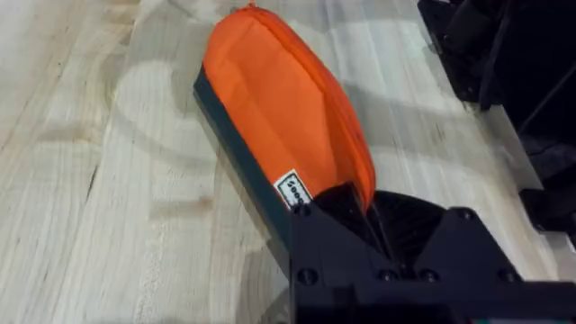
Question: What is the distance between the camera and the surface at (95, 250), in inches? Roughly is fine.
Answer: About 9 inches.

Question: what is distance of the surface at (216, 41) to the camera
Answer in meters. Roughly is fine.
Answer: Somewhere near 0.24 meters.

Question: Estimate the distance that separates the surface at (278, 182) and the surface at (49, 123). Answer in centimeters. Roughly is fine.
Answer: It comes to 20 centimeters.

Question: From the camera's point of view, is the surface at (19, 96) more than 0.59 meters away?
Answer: no

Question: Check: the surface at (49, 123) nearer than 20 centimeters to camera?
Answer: no

